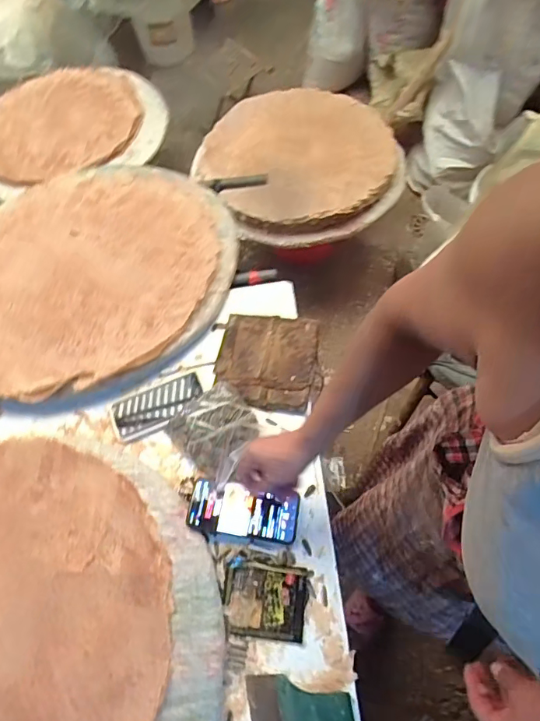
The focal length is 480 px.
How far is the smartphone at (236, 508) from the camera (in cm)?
70.8
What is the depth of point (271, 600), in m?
0.650
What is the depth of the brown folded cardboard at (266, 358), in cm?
84.4
